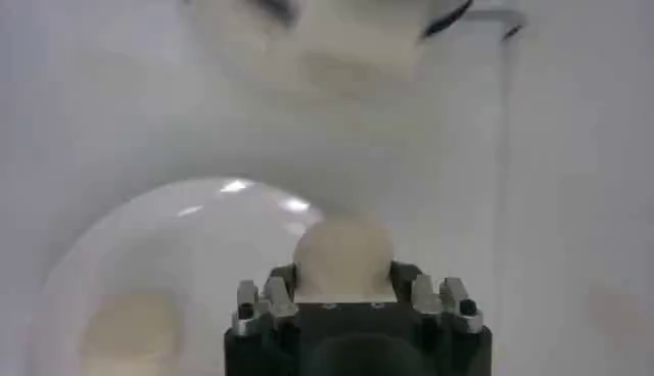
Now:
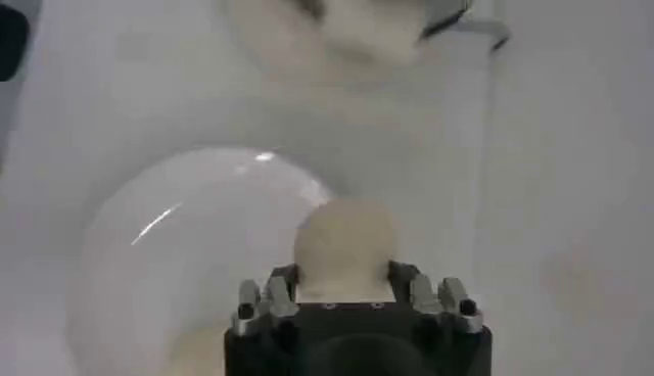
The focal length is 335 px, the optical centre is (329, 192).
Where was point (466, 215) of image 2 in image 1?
[484, 229]
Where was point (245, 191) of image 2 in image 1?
[228, 222]
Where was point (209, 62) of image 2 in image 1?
[179, 75]
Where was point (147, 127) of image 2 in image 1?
[109, 156]
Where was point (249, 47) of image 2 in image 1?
[225, 54]
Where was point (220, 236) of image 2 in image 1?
[201, 277]
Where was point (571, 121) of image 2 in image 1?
[599, 114]
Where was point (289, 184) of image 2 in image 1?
[279, 211]
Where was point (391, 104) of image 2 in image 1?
[393, 109]
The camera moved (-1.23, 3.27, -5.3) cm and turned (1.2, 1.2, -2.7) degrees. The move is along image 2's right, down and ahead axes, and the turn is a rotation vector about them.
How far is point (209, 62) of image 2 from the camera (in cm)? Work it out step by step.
Match in image 1: (179, 75)
Lens distortion: small
Corrected for the turn = (179, 75) rotated by (-1.2, -1.2, 2.7) degrees = (177, 75)
Shift in x = 177 - 209 = -32 px
Pixels from centre = 177 - 329 = -152 px
Depth = (focal length · move right - pixels from centre · move ahead) / shift = (335 · (-1.23) - (-152) · (-5.3)) / (-32) = (-412.05 - 805.6) / (-32) = -1217.65 / (-32) = 38.1 cm
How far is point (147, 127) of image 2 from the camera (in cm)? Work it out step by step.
Match in image 1: (109, 156)
Lens distortion: small
Corrected for the turn = (109, 156) rotated by (-1.2, -1.2, 2.7) degrees = (101, 152)
Shift in x = 101 - 147 = -46 px
Pixels from centre = 101 - 329 = -228 px
Depth = (focal length · move right - pixels from centre · move ahead) / shift = (335 · (-1.23) - (-228) · (-5.3)) / (-46) = (-412.05 - 1208.4) / (-46) = -1620.45 / (-46) = 35.2 cm
